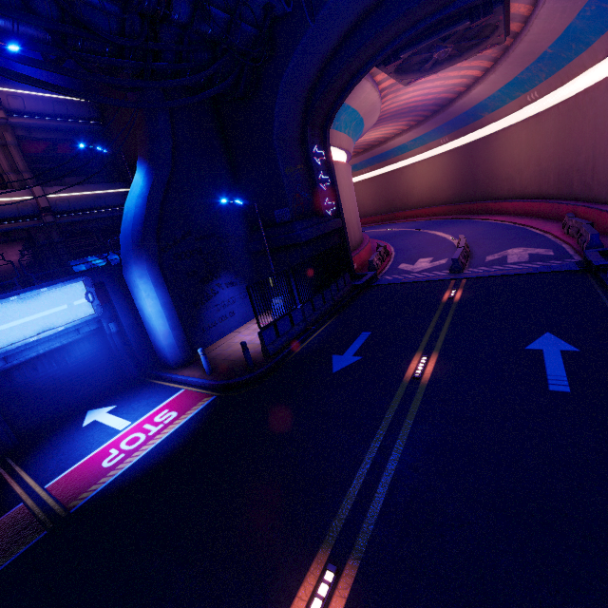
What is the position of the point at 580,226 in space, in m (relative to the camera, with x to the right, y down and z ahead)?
(14.11, -3.95, 15.49)

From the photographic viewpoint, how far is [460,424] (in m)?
6.49

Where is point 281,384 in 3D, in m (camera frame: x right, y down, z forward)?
(-0.72, 2.59, 9.81)

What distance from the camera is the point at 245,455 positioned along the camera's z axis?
7156 millimetres

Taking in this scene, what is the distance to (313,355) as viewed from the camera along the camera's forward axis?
11.2 m

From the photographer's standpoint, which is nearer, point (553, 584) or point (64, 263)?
point (553, 584)

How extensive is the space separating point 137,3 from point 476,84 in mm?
26662

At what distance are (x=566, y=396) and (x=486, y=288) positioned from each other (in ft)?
25.1

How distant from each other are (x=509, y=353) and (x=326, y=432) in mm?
5550

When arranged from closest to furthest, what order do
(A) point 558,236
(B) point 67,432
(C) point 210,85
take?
(B) point 67,432 → (C) point 210,85 → (A) point 558,236

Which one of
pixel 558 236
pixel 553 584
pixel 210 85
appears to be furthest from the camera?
pixel 558 236

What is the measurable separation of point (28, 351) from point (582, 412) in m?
16.0

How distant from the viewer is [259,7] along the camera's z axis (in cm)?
1116

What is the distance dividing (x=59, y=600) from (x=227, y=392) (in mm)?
5676

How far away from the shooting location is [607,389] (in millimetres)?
6402

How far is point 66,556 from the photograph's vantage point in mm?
5777

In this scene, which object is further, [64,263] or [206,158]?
[64,263]

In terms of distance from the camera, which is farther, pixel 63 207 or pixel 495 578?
pixel 63 207

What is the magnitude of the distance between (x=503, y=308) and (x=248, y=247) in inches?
472

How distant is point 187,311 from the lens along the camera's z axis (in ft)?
44.0

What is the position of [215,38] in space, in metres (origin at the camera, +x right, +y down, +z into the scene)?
(-3.12, -9.31, 10.66)

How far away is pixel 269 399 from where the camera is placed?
30.0 feet

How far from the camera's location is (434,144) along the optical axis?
125 ft
